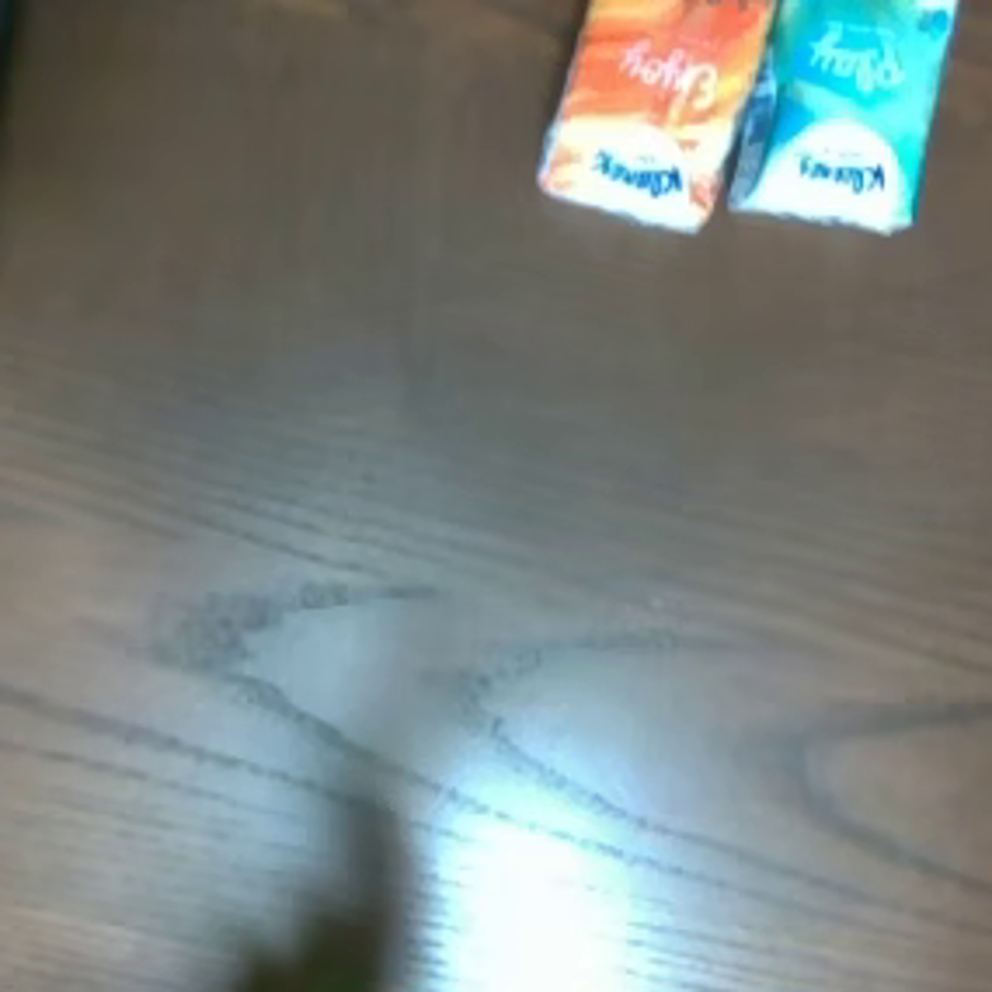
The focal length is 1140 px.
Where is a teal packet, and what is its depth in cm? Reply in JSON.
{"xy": [833, 140], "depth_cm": 32.7}
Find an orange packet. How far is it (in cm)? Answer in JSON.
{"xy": [673, 40], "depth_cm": 33.0}
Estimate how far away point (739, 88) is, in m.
0.331
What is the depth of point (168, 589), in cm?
39.2
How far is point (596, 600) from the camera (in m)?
0.385
